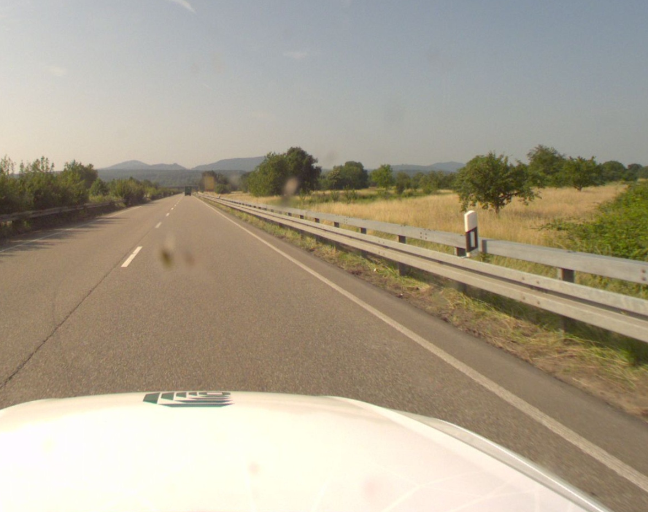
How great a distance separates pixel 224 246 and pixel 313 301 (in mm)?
7590

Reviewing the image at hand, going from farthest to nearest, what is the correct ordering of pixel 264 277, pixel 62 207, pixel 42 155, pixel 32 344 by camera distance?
1. pixel 62 207
2. pixel 42 155
3. pixel 264 277
4. pixel 32 344

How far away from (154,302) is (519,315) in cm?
444

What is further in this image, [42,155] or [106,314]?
[42,155]

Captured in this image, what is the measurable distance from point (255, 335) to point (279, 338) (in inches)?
10.1

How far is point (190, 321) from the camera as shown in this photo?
249 inches

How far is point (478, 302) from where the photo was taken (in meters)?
7.70

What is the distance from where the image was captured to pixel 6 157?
18.7m

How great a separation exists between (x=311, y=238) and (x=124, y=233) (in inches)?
286

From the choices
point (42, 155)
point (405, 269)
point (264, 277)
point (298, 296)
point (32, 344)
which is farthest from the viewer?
point (42, 155)

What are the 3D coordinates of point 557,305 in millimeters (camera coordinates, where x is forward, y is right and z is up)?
(5607, 1967, -396)

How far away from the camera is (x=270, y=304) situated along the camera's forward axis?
7.41 meters

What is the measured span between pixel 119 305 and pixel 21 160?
18.3m

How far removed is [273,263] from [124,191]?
4862 cm

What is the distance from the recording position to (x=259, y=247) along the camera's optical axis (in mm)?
14627

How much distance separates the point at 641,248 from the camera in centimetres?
1592

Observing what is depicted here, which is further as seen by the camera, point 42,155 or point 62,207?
point 62,207

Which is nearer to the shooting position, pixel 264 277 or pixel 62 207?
pixel 264 277

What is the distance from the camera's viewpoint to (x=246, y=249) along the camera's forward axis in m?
14.1

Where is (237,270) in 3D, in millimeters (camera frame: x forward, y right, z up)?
(10213, -1689, -299)

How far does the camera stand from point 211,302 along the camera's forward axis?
736 centimetres

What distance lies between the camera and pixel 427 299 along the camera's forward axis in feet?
28.4

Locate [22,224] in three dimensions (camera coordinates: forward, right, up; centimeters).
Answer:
(1945, -1209, 111)
